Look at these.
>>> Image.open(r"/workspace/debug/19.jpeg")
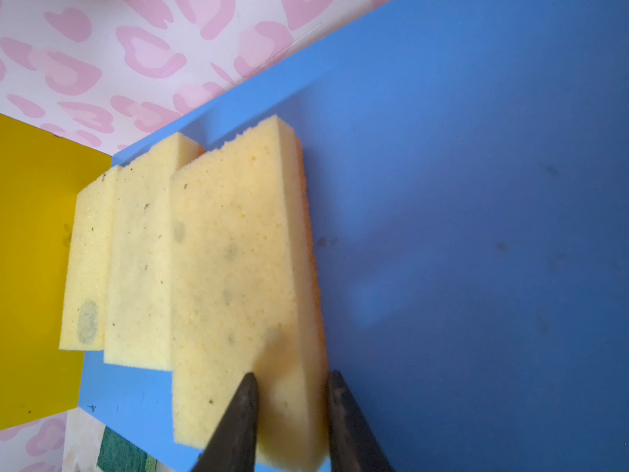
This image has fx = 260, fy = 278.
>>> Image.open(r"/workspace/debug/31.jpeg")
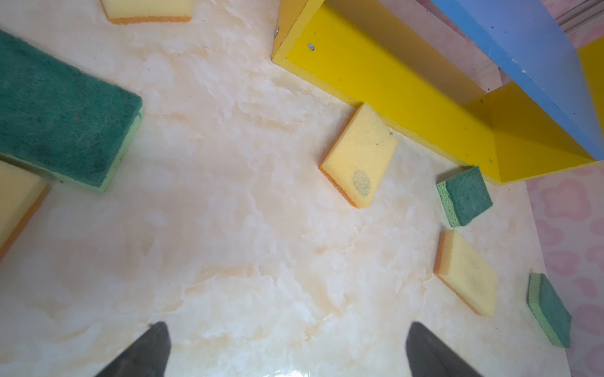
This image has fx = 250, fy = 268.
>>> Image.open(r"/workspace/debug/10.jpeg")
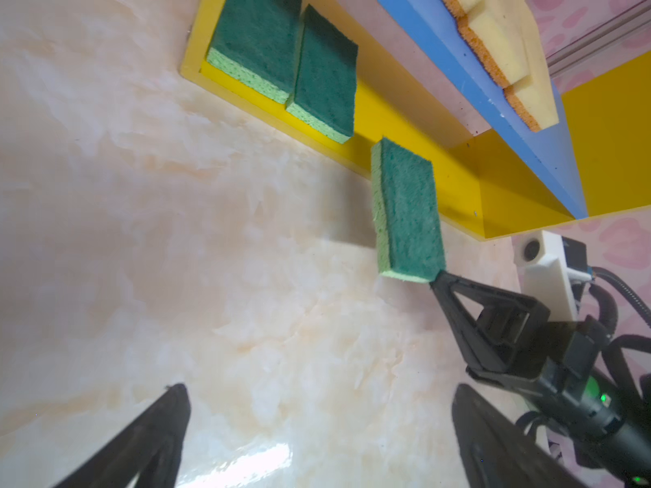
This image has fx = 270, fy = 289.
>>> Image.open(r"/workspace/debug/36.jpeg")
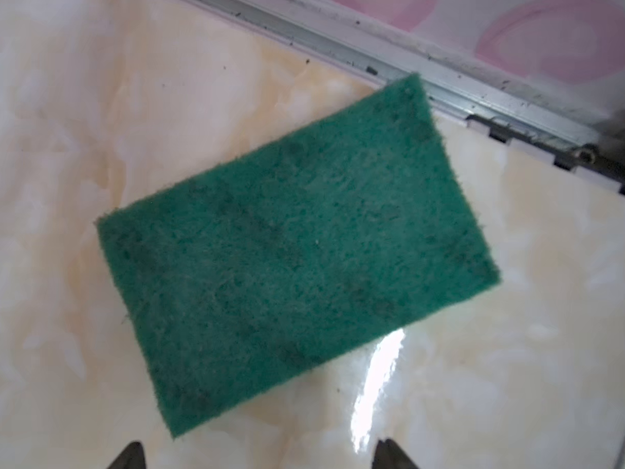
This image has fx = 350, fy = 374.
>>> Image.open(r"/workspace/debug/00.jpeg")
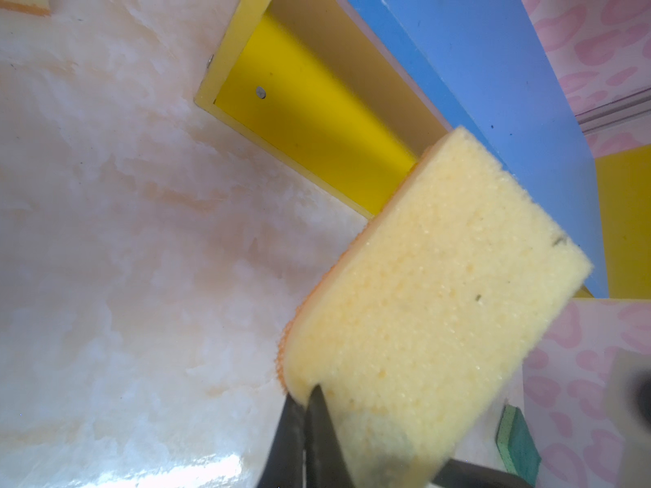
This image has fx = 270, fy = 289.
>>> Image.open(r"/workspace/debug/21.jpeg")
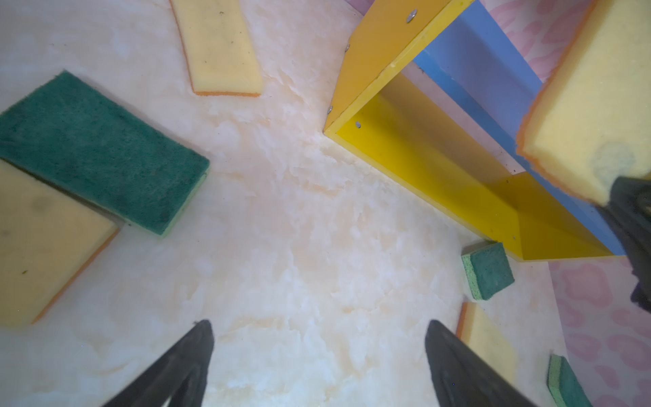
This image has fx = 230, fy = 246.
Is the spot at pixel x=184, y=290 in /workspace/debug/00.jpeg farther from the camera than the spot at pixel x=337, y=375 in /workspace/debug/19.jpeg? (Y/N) Y
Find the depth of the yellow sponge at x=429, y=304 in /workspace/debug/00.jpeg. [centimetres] 9.3
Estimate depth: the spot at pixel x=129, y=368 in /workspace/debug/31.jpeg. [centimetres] 6.7
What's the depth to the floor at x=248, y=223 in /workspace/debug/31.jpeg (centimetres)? 22.3
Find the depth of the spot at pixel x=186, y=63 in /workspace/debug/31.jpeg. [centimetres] 22.8
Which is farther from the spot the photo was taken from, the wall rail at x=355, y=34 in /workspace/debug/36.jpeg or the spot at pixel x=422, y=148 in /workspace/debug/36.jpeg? wall rail at x=355, y=34 in /workspace/debug/36.jpeg
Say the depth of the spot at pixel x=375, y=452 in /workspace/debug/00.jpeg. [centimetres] 8.6
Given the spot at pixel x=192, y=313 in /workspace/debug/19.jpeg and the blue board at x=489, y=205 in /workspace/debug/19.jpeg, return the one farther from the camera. spot at pixel x=192, y=313 in /workspace/debug/19.jpeg
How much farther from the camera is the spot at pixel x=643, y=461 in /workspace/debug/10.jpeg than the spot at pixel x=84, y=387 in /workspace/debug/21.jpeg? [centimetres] 5.9
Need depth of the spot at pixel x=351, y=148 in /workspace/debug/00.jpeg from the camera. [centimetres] 29.9
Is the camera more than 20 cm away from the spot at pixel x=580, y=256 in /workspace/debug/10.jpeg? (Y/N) Y
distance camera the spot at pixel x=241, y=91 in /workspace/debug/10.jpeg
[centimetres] 23.2
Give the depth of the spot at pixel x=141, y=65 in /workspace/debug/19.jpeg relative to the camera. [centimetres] 28.0
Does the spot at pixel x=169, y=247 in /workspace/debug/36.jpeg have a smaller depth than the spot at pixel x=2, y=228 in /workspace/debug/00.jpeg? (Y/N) Y
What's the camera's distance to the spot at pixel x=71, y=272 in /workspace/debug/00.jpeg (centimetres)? 14.9
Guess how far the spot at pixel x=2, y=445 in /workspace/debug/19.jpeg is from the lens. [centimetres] 46.2
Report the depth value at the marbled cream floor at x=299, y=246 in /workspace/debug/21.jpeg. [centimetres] 24.7
